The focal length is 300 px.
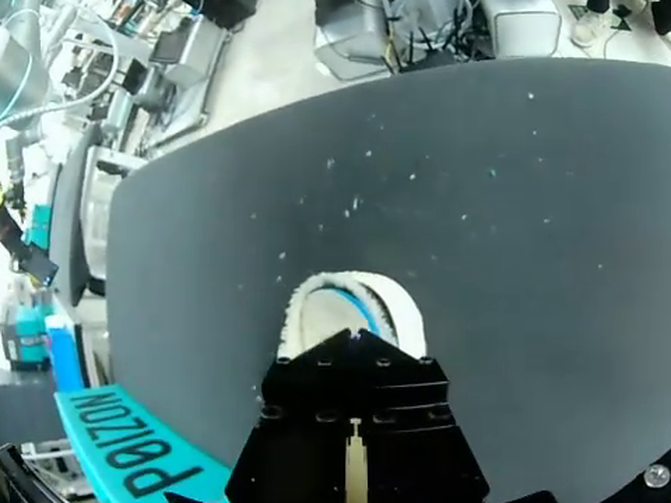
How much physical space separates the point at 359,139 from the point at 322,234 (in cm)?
7.6

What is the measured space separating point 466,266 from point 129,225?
49.1 centimetres

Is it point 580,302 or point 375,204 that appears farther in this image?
point 375,204

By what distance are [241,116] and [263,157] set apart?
132.7 centimetres

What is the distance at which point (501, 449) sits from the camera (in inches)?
5.69

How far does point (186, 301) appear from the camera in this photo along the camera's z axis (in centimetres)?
30.1

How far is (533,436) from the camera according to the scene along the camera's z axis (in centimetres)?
13.5

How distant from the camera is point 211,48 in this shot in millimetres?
1444

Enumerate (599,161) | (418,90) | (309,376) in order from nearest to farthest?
(309,376) → (599,161) → (418,90)

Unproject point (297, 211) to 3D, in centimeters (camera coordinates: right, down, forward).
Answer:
(-3.0, -3.1, 23.0)

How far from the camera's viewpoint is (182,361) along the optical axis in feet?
1.003

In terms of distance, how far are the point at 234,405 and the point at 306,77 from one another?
4.268ft

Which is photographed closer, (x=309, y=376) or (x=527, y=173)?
(x=309, y=376)

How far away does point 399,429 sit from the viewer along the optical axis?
0.221 ft

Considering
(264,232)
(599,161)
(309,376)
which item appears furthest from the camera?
(264,232)

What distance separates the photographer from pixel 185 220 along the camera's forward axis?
31.1 centimetres

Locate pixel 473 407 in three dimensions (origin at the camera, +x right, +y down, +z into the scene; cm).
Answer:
(8.7, 10.4, 15.8)

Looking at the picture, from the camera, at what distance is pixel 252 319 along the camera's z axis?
24.8 cm

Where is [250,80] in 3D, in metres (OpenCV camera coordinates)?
(-0.474, -0.911, 1.360)

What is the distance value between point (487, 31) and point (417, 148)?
88.2 cm

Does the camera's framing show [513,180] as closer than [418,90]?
Yes

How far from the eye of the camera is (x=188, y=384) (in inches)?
11.83

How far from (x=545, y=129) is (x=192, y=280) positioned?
0.347 meters
